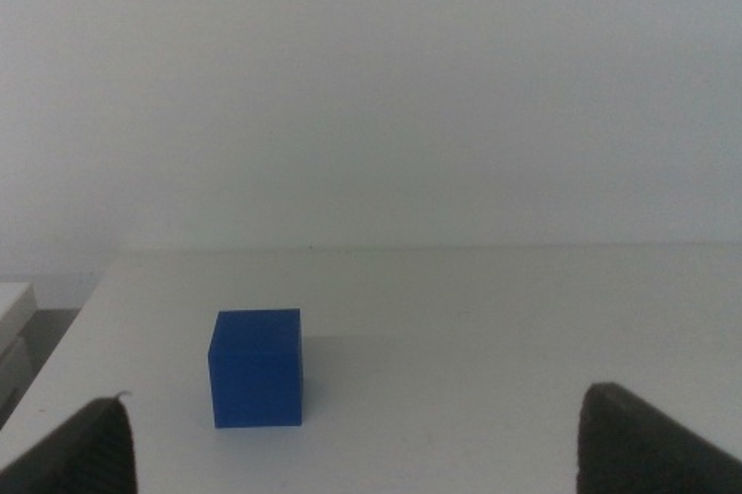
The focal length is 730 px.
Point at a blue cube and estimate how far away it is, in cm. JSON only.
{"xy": [255, 343], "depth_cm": 41.4}
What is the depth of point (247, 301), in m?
0.565
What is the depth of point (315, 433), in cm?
42.1
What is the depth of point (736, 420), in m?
0.423
